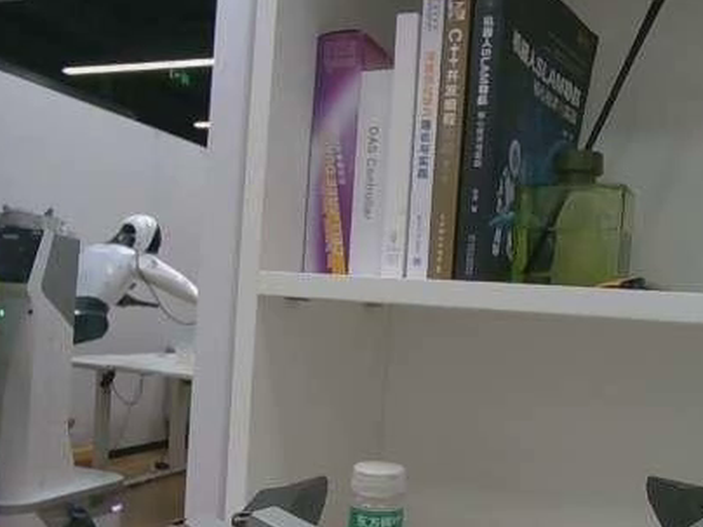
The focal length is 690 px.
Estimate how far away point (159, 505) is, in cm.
345.5
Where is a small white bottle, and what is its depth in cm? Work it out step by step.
Location: (374, 524)
Opposite edges: (353, 503), (403, 505)
Apparent size = sqrt((403 - 353)**2 + (505 - 503)**2) = 50 px
Actual size ~ 3.8 cm
Depth = focal length * actual size / apparent size = 690 * 3.8 / 50 = 52.4 cm
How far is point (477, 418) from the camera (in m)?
0.71
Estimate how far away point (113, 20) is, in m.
6.72
